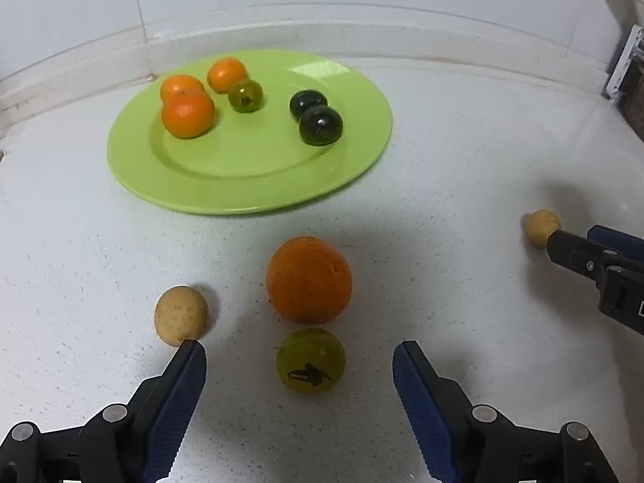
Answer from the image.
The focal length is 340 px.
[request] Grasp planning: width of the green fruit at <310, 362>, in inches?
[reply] Something like 1.1 inches.
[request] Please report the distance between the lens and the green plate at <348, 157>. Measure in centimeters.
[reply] I'd estimate 21.3 centimeters.
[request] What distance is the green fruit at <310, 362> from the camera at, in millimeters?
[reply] Looks like 132 millimeters.
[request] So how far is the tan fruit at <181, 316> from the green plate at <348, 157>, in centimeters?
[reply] It's about 14.0 centimeters.
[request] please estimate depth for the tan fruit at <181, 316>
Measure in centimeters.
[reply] Roughly 14.5 centimeters from the viewpoint.
